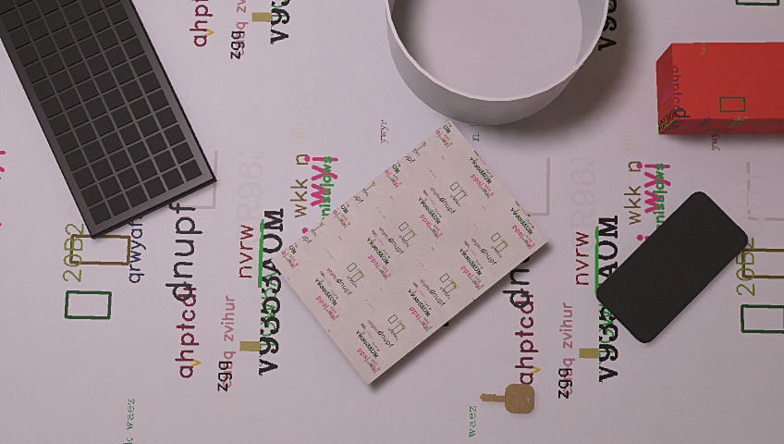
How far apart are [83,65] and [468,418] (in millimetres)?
500

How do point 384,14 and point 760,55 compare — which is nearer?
point 760,55

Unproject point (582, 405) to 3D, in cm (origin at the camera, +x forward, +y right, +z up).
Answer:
(112.8, 18.0, -17.3)

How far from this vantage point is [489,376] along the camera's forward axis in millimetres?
1132

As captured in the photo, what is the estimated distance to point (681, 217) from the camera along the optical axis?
114.4 cm

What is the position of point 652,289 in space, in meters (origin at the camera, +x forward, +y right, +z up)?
(1.135, 0.247, -0.064)

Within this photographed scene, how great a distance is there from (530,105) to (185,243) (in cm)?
35.3

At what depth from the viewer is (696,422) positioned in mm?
1127

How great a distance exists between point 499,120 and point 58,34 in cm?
43.4

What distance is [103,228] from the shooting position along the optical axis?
113.5 cm

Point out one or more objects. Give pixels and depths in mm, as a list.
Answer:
- book (409, 252): 1124 mm
- key (514, 398): 1126 mm

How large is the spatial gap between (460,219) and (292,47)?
238mm

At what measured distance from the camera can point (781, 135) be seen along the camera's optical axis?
1.163 m

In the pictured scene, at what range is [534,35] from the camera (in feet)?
3.841

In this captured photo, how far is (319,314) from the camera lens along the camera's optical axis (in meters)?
1.116

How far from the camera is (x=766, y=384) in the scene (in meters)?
1.132
